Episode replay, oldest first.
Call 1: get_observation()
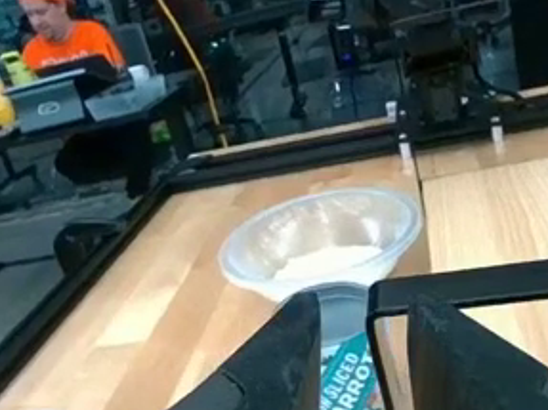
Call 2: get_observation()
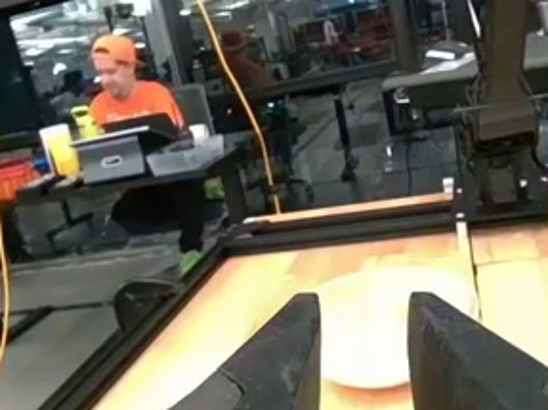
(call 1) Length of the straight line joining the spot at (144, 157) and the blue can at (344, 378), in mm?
2434 millimeters
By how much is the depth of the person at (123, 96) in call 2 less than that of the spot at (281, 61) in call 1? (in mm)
941 millimeters
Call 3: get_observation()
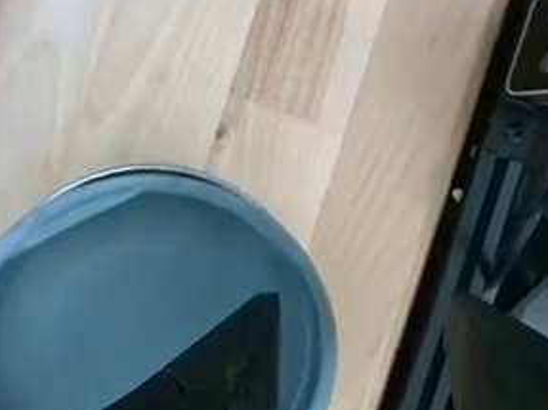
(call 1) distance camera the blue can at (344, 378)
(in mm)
364 millimeters
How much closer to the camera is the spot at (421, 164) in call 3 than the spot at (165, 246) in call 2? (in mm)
3624 millimeters
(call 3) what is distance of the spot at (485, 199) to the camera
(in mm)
251 millimeters
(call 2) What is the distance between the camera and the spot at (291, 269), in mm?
745 millimeters
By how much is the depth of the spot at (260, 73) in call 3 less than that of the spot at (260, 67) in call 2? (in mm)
3400 millimeters
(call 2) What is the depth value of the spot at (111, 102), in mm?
2528 millimeters
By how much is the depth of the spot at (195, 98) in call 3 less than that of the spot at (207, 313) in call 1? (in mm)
278 millimeters
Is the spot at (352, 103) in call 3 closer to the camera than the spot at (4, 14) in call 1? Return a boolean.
true
